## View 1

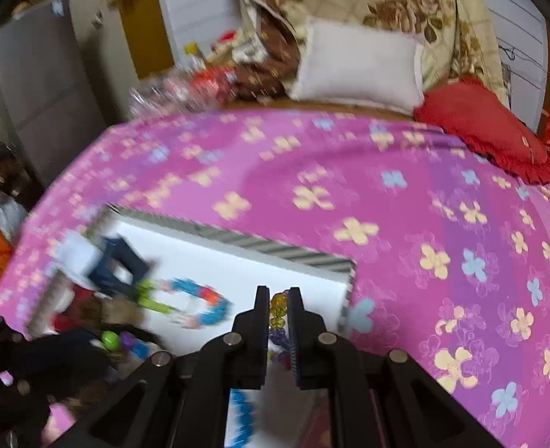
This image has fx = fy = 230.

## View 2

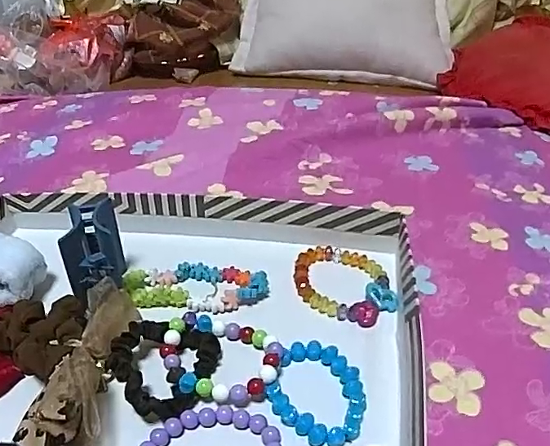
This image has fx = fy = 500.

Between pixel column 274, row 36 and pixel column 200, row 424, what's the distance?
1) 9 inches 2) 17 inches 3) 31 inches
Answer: 3)
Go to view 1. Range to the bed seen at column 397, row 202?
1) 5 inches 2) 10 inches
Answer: 2)
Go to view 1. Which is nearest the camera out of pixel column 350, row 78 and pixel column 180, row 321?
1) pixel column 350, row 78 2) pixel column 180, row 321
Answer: 2)
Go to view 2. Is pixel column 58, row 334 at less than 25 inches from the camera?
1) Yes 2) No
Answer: 1)
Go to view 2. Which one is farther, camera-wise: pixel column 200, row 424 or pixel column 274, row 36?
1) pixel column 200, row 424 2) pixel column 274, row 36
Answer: 2)
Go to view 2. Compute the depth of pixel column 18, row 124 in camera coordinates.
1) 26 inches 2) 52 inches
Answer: 1)
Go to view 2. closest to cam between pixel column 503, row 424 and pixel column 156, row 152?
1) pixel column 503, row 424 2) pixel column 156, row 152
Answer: 1)
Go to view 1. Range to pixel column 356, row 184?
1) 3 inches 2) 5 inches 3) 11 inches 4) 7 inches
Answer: 3)
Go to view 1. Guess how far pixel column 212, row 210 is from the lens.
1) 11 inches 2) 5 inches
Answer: 1)
